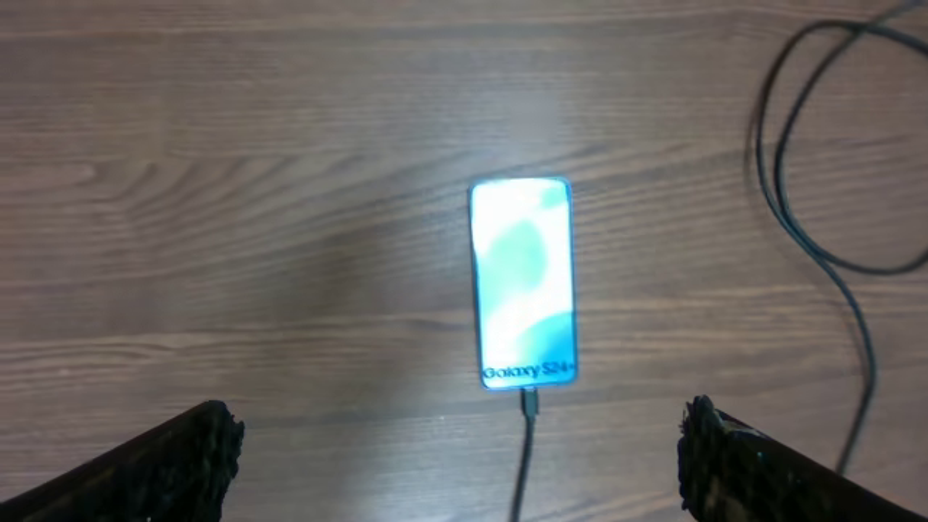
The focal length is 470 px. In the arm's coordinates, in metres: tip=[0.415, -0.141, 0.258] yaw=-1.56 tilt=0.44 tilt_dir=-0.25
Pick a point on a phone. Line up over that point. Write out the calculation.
Phone: pixel (519, 208)
Spot straight below the gripper: (421, 294)
Error right in the picture ≈ 0.073 m
Error up in the picture ≈ 0.065 m
Picture right, in the arm's axes = (cos(yaw), sin(yaw)) = (cos(-1.56), sin(-1.56)) = (0.011, -1.000)
Picture up, in the arm's axes = (-sin(yaw), cos(yaw)) = (1.000, 0.011)
Move = error right · picture right + error up · picture up = 0.073 · (0.011, -1.000) + 0.065 · (1.000, 0.011) = (0.066, -0.072) m
New position = tip + move = (0.415, -0.141) + (0.066, -0.072) = (0.481, -0.213) m
Distance to move = √(0.066² + (-0.072)²) = 0.098 m
Lined up before moving (within 0.02 m)? 0.098 ≥ 0.02, so no
